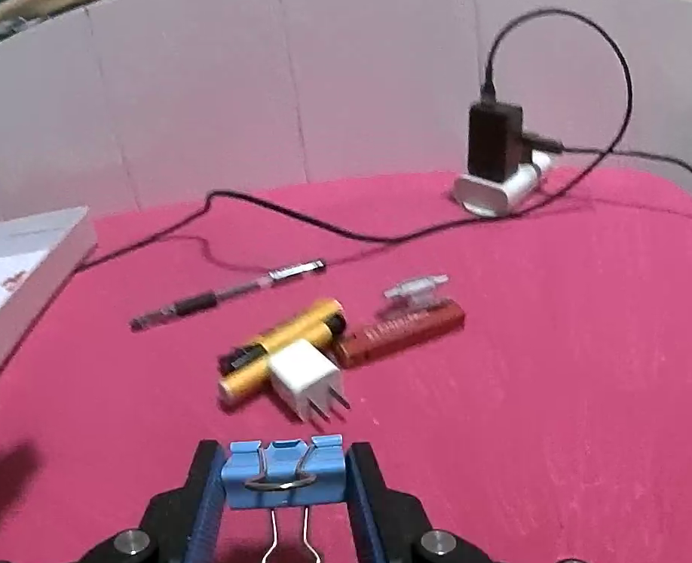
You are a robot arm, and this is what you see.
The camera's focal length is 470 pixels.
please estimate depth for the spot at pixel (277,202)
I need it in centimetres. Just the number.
46.6
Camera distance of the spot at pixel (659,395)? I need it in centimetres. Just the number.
21.8
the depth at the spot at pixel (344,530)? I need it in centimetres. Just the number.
17.7
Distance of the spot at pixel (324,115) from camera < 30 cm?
no
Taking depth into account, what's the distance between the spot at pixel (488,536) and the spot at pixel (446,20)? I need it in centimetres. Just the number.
45.1
